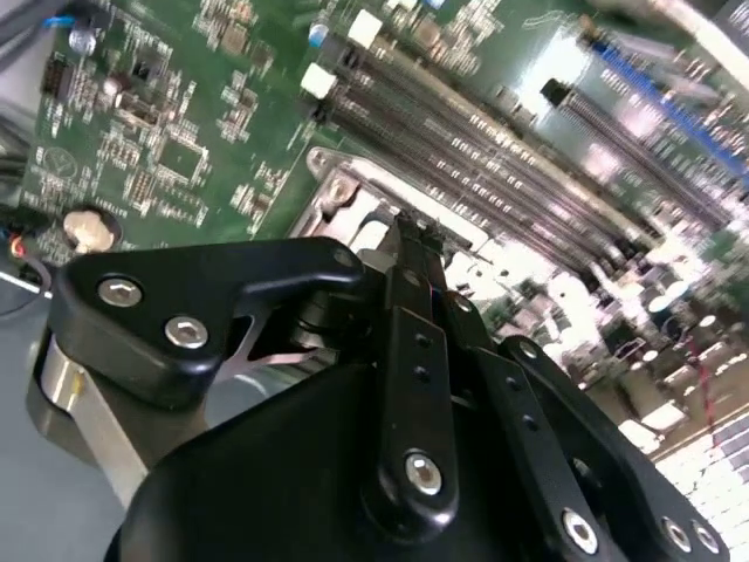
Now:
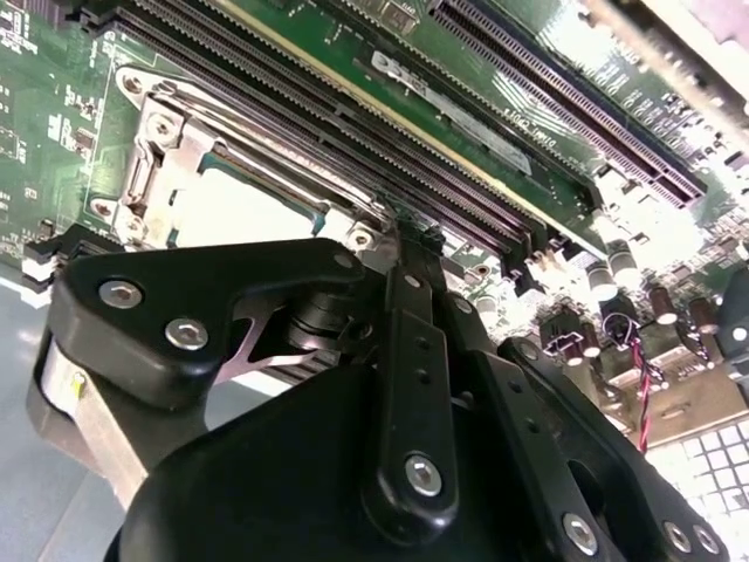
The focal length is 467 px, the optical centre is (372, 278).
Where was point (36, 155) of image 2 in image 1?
[213, 218]
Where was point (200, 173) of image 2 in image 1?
[362, 226]
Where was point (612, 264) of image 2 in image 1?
[663, 280]
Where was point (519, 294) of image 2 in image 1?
[603, 306]
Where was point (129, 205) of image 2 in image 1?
hidden
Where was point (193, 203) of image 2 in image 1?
hidden
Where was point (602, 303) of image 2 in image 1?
[655, 313]
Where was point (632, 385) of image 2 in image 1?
[682, 381]
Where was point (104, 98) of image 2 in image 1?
[290, 171]
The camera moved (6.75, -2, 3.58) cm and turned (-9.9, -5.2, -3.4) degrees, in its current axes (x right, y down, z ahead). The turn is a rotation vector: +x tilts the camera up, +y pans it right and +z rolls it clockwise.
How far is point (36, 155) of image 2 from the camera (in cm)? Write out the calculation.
Same point in image 1: (213, 218)
Lens distortion: small
Without the rotation = (213, 218) rotated by (9.9, 5.2, 3.4) degrees = (260, 128)
Parallax in x = 260 - 36 = 224 px
Pixels from centre = 260 - 372 = -112 px
Depth = (focal length × move right - pixels from centre × move ahead) / parallax = (467 × 6.75 - (-112) × 3.58) / 224 = (3152.25 - (-400.96)) / 224 = 3553.21 / 224 = 15.9 cm
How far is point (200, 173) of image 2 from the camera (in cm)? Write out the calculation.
Same point in image 1: (362, 226)
Lens distortion: small
Without the rotation = (362, 226) rotated by (9.9, 5.2, 3.4) degrees = (411, 142)
Parallax in x = 411 - 200 = 211 px
Pixels from centre = 411 - 372 = 39 px
Depth = (focal length × move right - pixels from centre × move ahead) / parallax = (467 × 6.75 - 39 × 3.58) / 211 = (3152.25 - 139.62) / 211 = 3012.63 / 211 = 14.3 cm
